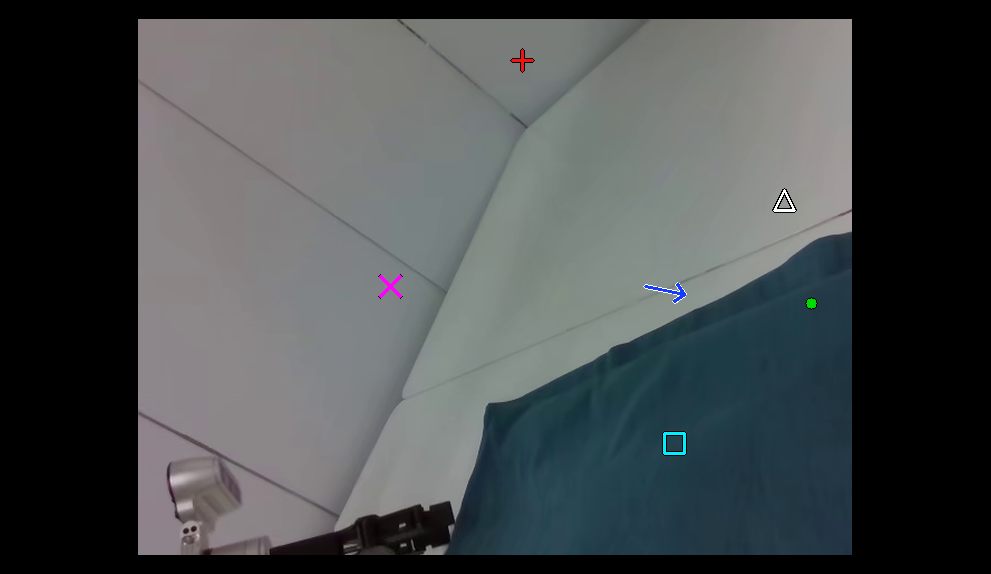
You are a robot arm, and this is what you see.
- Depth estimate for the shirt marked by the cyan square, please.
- The distance between the camera and the shirt marked by the cyan square comes out to 44.1 cm.
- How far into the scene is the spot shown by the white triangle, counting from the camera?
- The spot shown by the white triangle is at a depth of 49.4 cm.
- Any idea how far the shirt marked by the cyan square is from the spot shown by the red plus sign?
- The actual distance between the shirt marked by the cyan square and the spot shown by the red plus sign is close to 86.1 cm.
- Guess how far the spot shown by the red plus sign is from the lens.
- The camera sees the spot shown by the red plus sign at a depth of 114.7 cm.
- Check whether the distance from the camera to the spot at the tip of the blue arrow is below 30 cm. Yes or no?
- no
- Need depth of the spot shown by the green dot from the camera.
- The image puts the spot shown by the green dot at a depth of 41.2 cm.
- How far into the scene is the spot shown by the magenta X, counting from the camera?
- The image puts the spot shown by the magenta X at a depth of 105.0 cm.
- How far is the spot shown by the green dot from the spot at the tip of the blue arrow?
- A straight line from the spot shown by the green dot to the spot at the tip of the blue arrow would be 12.7 cm long.
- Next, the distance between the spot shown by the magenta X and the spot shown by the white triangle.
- A straight line from the spot shown by the magenta X to the spot shown by the white triangle would be 67.5 cm long.
